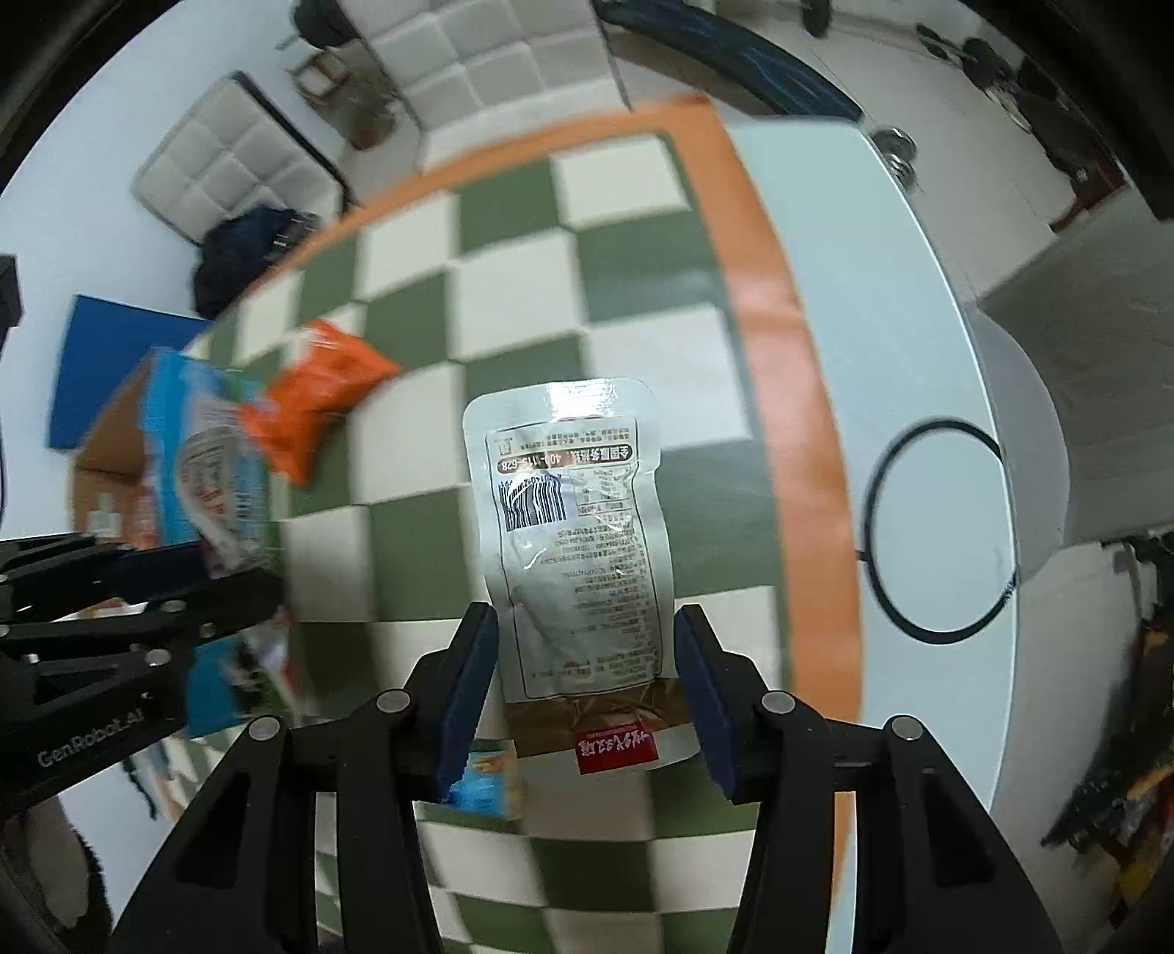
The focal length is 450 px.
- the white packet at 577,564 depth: 0.13 m
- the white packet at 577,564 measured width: 0.05 m
